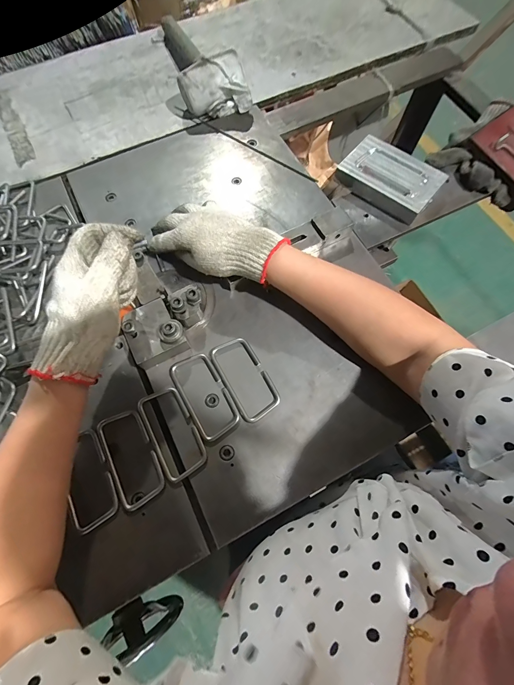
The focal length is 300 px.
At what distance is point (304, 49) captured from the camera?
24.66 inches

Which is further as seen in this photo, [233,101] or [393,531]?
[233,101]

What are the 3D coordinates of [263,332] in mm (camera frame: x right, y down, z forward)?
(9, -14, 397)

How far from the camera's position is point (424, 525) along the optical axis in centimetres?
25.7

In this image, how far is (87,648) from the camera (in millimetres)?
219

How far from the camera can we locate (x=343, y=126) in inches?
27.21

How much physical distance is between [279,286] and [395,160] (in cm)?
30.4

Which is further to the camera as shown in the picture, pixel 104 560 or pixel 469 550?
pixel 104 560

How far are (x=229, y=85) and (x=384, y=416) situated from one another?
58.2cm

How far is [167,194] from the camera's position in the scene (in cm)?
47.5

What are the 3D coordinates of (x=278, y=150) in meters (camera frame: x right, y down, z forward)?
(0.036, -0.327, 0.512)

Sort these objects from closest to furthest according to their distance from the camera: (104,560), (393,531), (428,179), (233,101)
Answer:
(393,531)
(104,560)
(428,179)
(233,101)

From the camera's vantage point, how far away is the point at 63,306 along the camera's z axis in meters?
0.27

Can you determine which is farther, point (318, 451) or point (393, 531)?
point (318, 451)

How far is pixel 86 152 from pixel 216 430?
52.3 cm

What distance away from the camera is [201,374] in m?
0.38

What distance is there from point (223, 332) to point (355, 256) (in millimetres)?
225

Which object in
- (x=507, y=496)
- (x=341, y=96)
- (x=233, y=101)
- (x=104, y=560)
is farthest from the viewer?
(x=341, y=96)

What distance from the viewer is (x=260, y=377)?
0.38m

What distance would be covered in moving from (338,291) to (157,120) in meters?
0.48

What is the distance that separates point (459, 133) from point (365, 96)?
205 mm

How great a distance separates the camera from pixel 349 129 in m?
0.72

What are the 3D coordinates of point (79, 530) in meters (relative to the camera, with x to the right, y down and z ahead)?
(-0.191, 0.202, 0.323)
